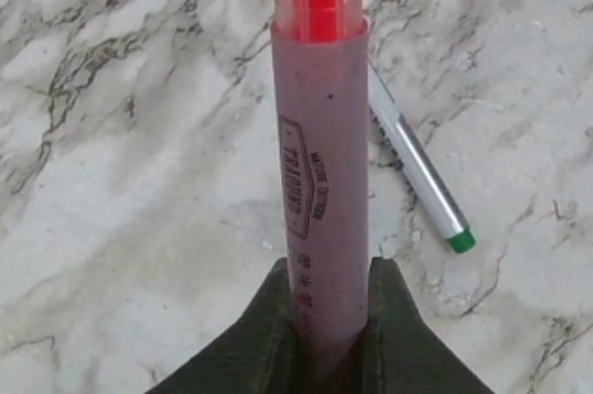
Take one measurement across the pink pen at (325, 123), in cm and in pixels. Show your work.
Physical span ≈ 1.0 cm
Endpoints: (278, 123), (366, 123)
Apparent span = 366 − 278 = 88 px
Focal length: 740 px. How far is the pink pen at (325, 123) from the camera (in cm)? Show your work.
Distance = focal length × physical span ÷ apparent span = 740 × 1.0 ÷ 88 = 8.4 cm
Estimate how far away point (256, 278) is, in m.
0.263
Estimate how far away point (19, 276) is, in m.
0.248
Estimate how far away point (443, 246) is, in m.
0.275
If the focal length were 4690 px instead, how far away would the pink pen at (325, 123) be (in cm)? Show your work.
Distance = focal length × physical span ÷ apparent span = 4690 × 1.0 ÷ 88 = 53.3 cm
